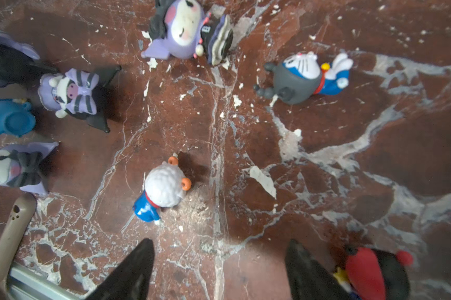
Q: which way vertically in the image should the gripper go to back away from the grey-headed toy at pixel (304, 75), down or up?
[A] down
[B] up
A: A
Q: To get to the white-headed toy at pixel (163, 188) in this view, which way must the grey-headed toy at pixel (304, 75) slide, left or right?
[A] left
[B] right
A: A
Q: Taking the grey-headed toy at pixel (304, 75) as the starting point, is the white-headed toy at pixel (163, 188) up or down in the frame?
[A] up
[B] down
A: B
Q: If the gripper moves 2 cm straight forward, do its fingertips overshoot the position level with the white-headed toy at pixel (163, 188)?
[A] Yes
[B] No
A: B
